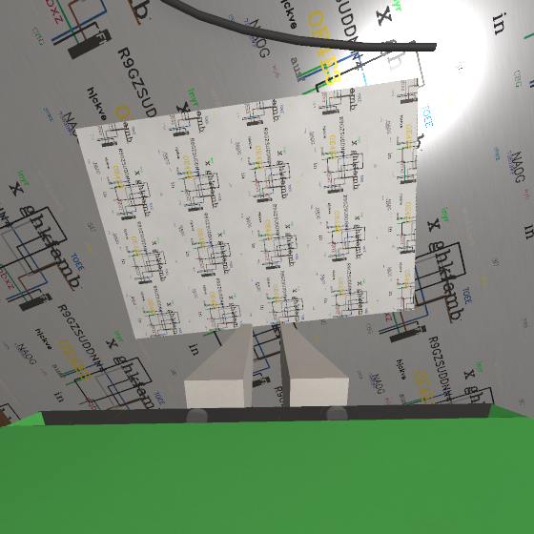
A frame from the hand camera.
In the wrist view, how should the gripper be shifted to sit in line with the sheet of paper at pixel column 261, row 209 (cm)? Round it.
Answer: 0 centimeters left, 4 centimeters up.
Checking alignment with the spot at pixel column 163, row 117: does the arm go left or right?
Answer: Left.
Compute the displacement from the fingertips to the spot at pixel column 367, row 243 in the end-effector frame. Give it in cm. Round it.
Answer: 10 centimeters right, 1 centimeter up, 16 centimeters forward.
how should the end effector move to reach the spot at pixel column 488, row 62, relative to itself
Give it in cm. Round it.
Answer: 18 centimeters right, 16 centimeters up, 15 centimeters forward.
